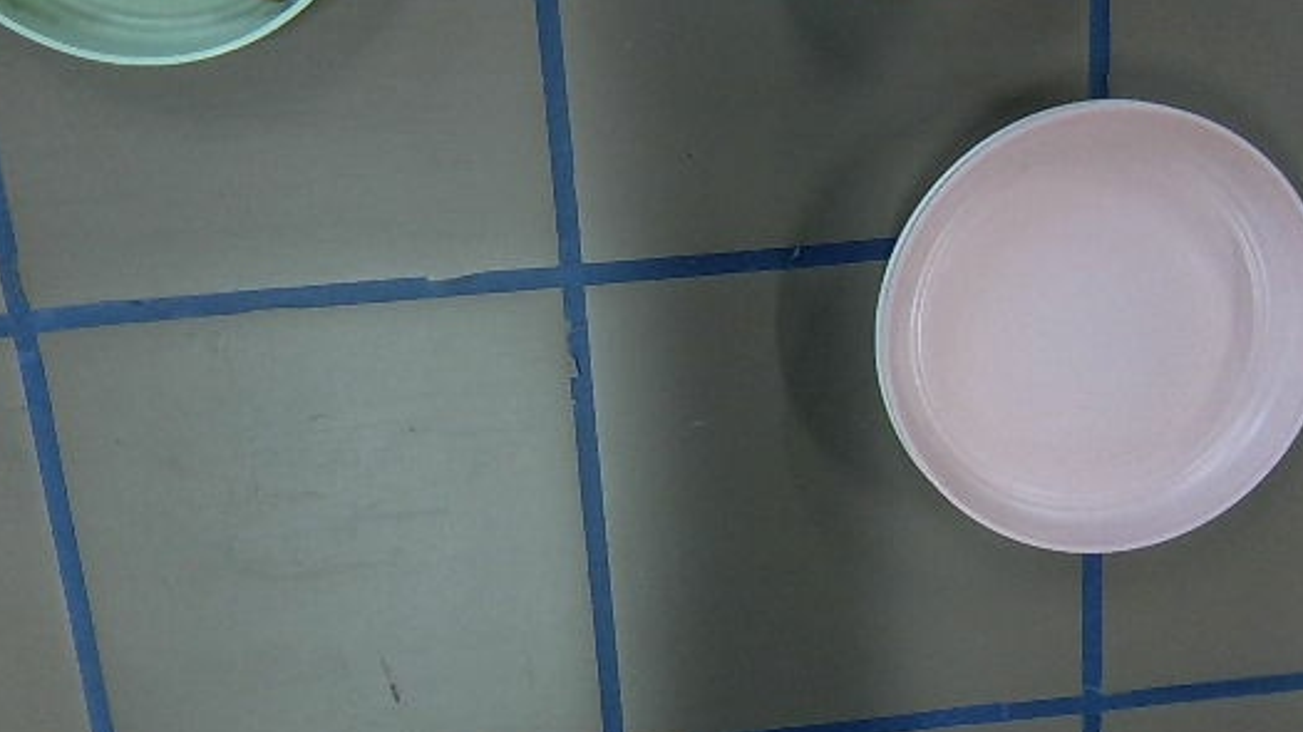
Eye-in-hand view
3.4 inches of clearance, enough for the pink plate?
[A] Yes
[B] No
[B]
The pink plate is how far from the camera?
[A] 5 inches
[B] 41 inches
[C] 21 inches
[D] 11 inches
[C]
